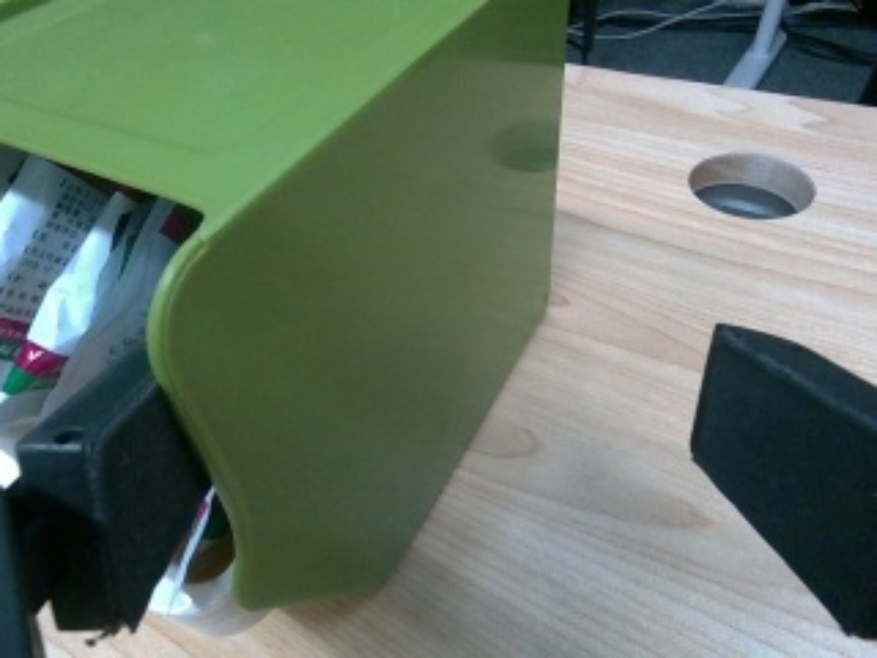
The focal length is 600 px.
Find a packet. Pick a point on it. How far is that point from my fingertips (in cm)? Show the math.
Where the fingertips would meet: pixel (446, 363), depth ≈ 11.2 cm
Packet: pixel (64, 316), depth ≈ 14.8 cm
Ahead = object depth − fingertip depth = 14.8 − 11.2 = 3.6 cm
Right of the fingertips ≈ -9.2 cm
Down from the fingertips ≈ -0.9 cm
Total distance = √(ahead² + right² + down²) = √(3.6² + (-9.2)² + (-0.9)²) = 9.9 cm
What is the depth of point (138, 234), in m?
0.146
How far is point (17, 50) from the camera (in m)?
0.136
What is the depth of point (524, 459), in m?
0.187
